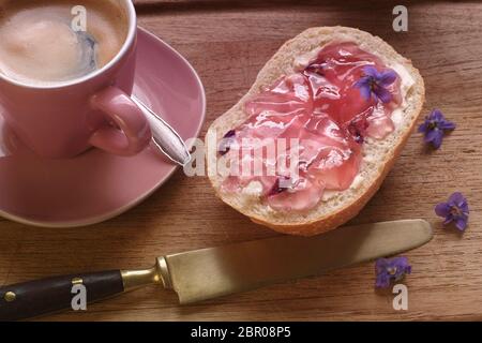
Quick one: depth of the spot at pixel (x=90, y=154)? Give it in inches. About 24.8in.
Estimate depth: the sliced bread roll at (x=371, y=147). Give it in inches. About 24.2in.
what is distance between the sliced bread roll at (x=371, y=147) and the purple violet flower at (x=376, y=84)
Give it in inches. About 1.2in.
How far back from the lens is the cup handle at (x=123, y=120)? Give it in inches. About 22.7in.
